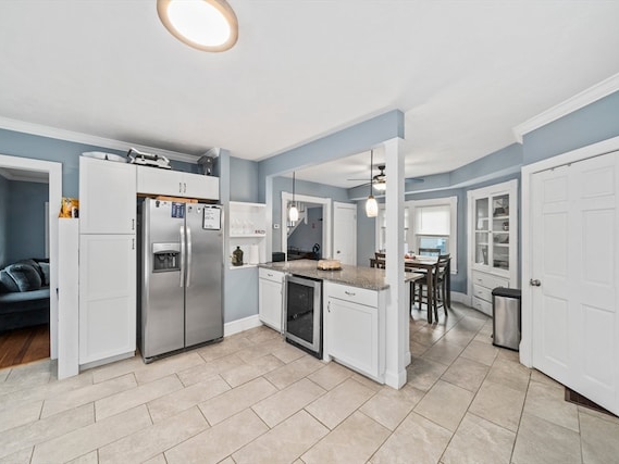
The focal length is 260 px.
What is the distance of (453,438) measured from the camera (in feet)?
5.73

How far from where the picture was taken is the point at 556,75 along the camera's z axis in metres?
1.85

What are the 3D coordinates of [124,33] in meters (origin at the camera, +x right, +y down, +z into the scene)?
(-1.04, -1.12, 1.45)

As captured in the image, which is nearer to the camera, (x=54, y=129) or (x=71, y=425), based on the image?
(x=71, y=425)

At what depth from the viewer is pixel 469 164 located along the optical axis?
171 inches

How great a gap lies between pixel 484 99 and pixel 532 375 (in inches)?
104

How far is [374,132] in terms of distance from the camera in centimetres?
249

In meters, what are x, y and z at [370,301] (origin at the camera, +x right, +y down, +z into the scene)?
(0.57, 0.65, 2.39)

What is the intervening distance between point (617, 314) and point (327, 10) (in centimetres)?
289

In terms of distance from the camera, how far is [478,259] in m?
4.67

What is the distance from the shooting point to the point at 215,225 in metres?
3.18

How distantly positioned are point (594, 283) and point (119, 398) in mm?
4032

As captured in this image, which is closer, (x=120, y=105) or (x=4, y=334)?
(x=120, y=105)

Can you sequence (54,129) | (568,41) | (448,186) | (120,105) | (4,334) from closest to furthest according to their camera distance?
(568,41)
(120,105)
(54,129)
(4,334)
(448,186)

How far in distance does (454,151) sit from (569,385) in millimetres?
2877

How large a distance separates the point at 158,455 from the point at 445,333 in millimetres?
3404

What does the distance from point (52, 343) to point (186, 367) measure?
1.54 metres

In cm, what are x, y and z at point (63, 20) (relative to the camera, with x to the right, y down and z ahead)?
(-130, -112, 136)

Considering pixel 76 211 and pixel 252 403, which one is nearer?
pixel 252 403

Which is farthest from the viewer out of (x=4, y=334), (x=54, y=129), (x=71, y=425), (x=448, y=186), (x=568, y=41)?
(x=448, y=186)

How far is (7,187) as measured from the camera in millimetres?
4574

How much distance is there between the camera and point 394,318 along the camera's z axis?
7.64ft

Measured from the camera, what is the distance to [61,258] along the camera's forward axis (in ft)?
8.12
